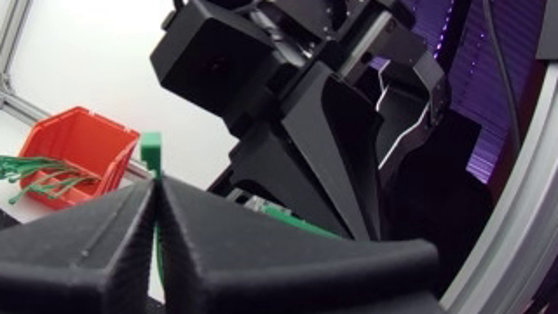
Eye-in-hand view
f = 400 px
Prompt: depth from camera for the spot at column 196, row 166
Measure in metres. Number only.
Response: 0.856

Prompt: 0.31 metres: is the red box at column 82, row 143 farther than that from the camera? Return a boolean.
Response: true

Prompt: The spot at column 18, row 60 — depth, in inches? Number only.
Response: 30.9

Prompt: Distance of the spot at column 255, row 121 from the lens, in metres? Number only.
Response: 0.198

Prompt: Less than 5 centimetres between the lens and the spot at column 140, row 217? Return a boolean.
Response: false

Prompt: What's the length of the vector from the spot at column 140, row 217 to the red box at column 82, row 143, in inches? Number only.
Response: 28.2

